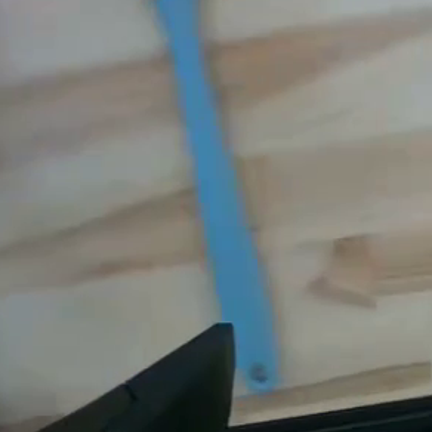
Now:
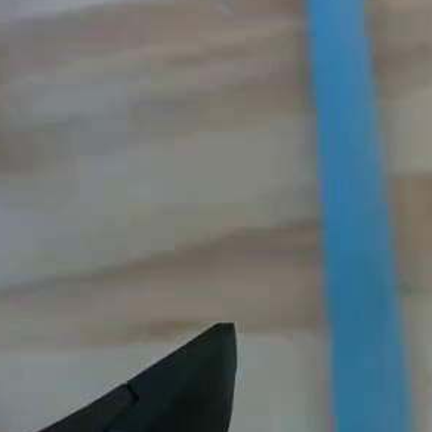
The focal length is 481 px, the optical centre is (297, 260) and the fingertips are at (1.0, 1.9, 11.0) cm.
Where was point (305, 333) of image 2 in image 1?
[193, 263]
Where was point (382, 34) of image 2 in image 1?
[218, 78]
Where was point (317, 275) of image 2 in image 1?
[196, 223]
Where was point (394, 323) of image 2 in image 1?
[249, 250]
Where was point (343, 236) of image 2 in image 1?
[208, 196]
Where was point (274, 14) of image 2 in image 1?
[155, 71]
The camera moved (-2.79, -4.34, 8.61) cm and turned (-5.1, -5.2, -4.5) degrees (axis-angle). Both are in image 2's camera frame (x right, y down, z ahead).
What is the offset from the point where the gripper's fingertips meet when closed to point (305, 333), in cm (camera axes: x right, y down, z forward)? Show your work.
Same point in image 1: (193, 263)
Lens distortion: small
Without the rotation = (193, 263) rotated by (5.1, 5.2, 4.5) degrees = (239, 214)
Disparity in y = 214 - 333 = -119 px
Pixels from centre = 214 - 260 = -46 px
Depth = (focal length · move down - pixels from centre · move ahead) / disparity = (481 · (-4.34) - (-46) · 8.61) / (-119) = (-2087.54 - (-396.06)) / (-119) = -1691.48 / (-119) = 14.2 cm
Right of the camera = (x - centre x) · depth / focal length = (305 - 297) · 14.2 / 481 = 0.2 cm
Down from the camera = (y - centre y) · depth / focal length = (333 - 260) · 14.2 / 481 = 2.2 cm
Offset = (right, down, depth) - fingertips = (0.2, 2.2, 14.2) - (1.0, 1.9, 11.0) = (-0.8, 0.3, 3.2) cm
Would the fingertips close on that exact spot? no
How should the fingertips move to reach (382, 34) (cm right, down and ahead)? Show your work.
Same point in image 1: (218, 78)
Lens distortion: small
Without the rotation = (218, 78) rotated by (5.1, 5.2, 4.5) degrees = (277, 25)
Disparity in x = 277 - 382 = -105 px
Pixels from centre = 277 - 297 = -20 px
Depth = (focal length · move right - pixels from centre · move ahead) / disparity = (481 · (-2.79) - (-20) · 8.61) / (-105) = (-1341.99 - (-172.2)) / (-105) = -1169.79 / (-105) = 11.1 cm
Right of the camera = (x - centre x) · depth / focal length = (382 - 297) · 11.1 / 481 = 2.0 cm
Down from the camera = (y - centre y) · depth / focal length = (34 - 260) · 11.1 / 481 = -5.2 cm
Offset = (right, down, depth) - fingertips = (2.0, -5.2, 11.1) - (1.0, 1.9, 11.0) = (1.0, -7.1, 0.1) cm
Would the fingertips close on that exact spot? no
